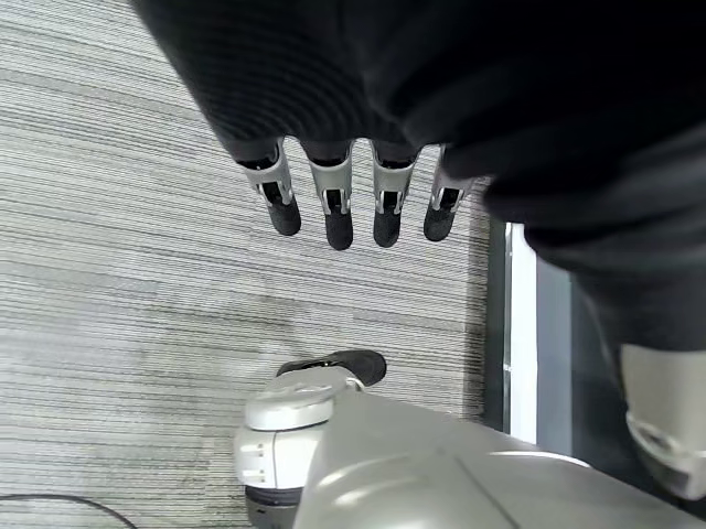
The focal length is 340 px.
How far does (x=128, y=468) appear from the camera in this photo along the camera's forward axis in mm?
478

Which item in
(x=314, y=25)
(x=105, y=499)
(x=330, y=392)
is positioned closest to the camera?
(x=314, y=25)

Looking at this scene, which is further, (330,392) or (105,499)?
(105,499)

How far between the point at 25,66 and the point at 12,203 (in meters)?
0.20

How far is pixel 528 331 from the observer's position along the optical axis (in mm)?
480

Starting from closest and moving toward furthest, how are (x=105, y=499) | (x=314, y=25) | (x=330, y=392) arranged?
(x=314, y=25)
(x=330, y=392)
(x=105, y=499)

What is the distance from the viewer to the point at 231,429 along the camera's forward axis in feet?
1.67

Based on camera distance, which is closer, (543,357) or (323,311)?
(543,357)

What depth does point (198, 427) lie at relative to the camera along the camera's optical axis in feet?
1.65

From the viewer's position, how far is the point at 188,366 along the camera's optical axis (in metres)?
0.51

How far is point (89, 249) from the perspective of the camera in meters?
0.49

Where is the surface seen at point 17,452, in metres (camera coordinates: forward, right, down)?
(0.450, -0.454, 0.222)

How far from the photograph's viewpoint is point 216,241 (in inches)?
20.78

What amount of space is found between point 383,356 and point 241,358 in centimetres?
22.2

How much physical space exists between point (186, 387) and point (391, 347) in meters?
0.31

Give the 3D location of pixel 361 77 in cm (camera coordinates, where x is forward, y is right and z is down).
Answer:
(6.4, 0.0, -3.8)

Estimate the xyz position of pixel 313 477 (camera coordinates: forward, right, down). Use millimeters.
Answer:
(121, -16, 68)

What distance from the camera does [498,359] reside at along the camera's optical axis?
516mm

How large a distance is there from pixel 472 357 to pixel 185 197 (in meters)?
0.53

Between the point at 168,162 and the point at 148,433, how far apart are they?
0.40m

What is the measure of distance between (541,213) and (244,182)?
1.787 ft

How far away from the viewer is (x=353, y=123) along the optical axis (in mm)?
79

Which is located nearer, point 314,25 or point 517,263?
point 314,25
